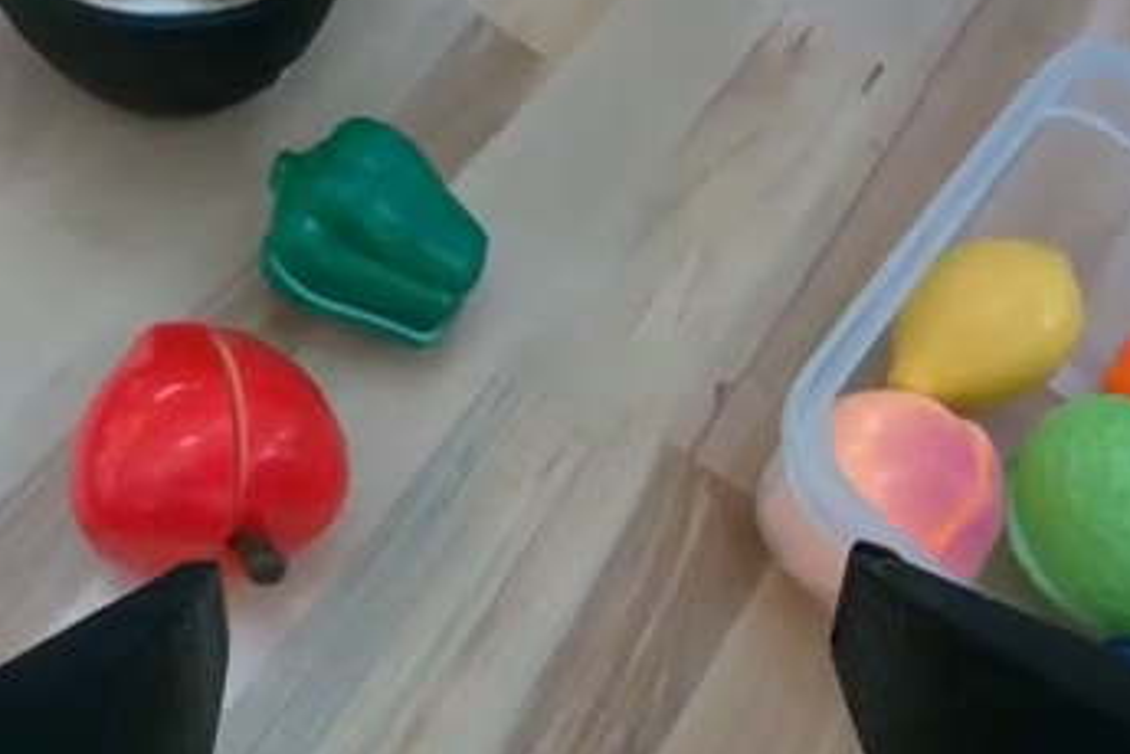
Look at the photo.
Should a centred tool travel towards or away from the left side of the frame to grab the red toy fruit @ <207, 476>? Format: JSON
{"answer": "towards"}
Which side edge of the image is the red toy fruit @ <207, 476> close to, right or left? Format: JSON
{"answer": "left"}
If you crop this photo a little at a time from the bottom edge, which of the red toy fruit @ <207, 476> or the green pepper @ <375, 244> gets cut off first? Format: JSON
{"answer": "the red toy fruit"}
